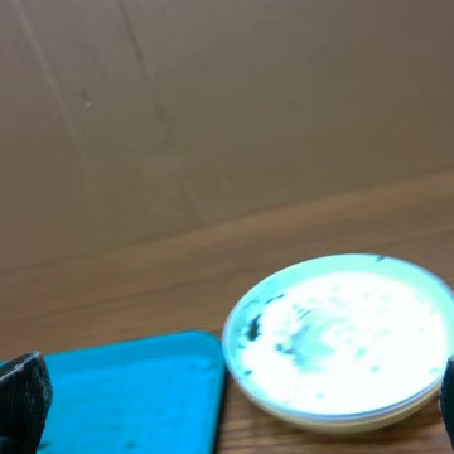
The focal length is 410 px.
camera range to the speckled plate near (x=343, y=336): 34 centimetres
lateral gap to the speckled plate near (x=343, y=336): 8 centimetres right
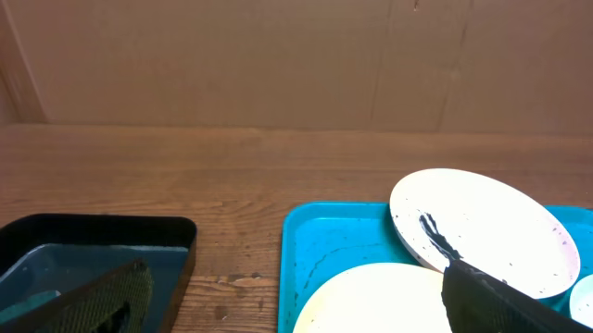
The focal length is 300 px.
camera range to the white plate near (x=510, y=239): 33 centimetres
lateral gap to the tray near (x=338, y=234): 5 centimetres right
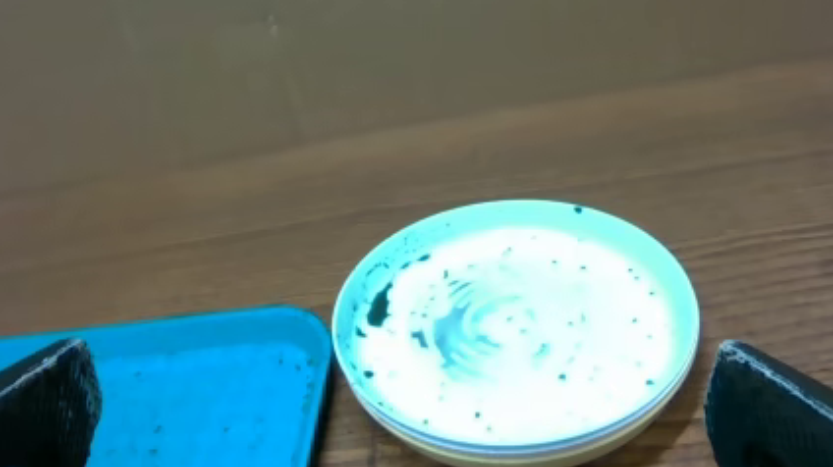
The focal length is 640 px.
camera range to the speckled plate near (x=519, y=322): 34 centimetres
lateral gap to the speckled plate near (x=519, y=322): 6 centimetres right
